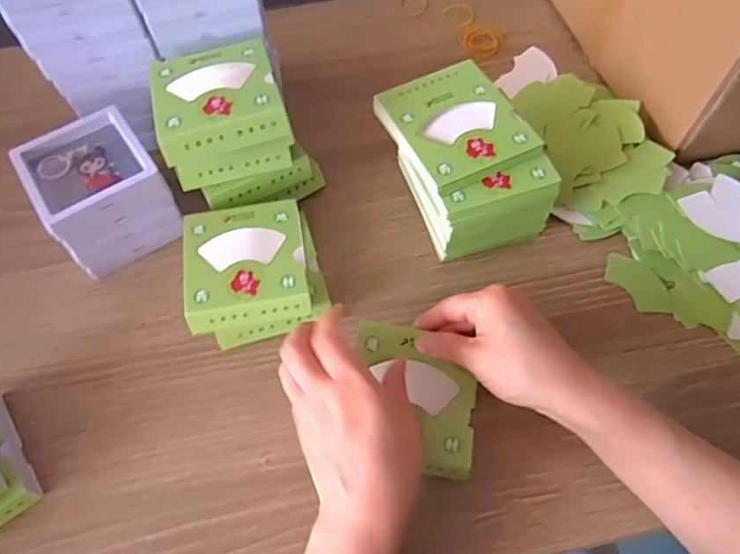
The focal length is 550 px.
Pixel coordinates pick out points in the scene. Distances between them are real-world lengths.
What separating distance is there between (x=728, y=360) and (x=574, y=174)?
189 millimetres

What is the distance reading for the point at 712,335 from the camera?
16.95 inches

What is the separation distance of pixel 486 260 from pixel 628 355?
0.425ft

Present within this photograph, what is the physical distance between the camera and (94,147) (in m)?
0.436

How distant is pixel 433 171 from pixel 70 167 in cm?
28.6

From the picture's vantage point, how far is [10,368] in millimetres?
417

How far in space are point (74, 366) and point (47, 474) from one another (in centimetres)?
8.0

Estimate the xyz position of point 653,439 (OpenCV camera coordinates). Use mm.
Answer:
(162, 93, 317)

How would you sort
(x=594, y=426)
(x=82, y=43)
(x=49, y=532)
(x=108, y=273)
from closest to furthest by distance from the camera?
(x=594, y=426), (x=49, y=532), (x=82, y=43), (x=108, y=273)

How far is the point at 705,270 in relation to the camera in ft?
1.460

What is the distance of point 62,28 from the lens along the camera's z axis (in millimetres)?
398

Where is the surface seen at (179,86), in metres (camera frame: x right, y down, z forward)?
(-0.140, -0.140, 0.400)

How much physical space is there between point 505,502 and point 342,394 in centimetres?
14.5

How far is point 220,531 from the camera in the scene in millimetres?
366

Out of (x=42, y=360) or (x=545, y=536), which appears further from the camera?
(x=42, y=360)

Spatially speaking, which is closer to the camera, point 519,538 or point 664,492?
point 664,492

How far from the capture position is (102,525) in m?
0.367

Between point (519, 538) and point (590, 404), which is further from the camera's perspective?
point (519, 538)

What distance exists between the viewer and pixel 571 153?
49.0cm

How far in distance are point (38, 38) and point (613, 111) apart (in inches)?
18.80

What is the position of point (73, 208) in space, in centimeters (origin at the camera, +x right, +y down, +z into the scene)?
(-21.9, -5.0, 40.1)

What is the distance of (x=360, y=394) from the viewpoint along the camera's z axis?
0.322 meters

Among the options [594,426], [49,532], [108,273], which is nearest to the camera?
[594,426]
